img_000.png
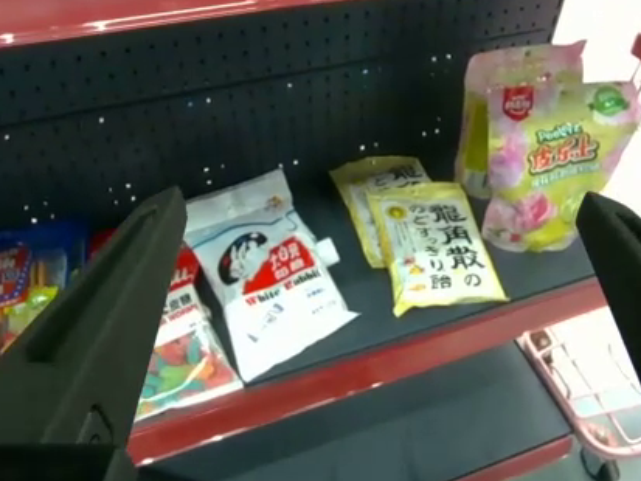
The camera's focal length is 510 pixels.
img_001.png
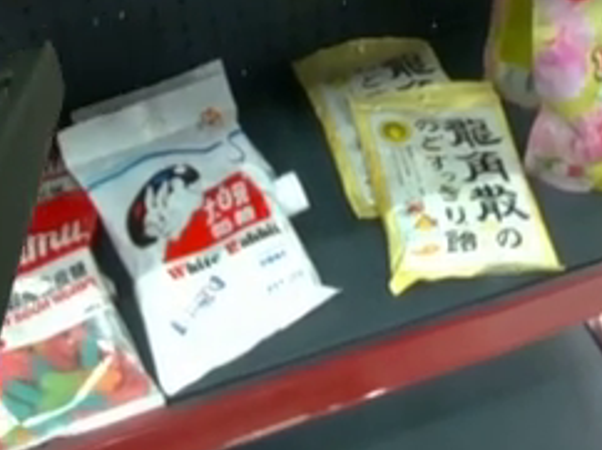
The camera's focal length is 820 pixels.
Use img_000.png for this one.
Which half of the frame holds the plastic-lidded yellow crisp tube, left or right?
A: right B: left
A
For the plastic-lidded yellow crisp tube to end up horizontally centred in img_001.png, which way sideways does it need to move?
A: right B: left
B
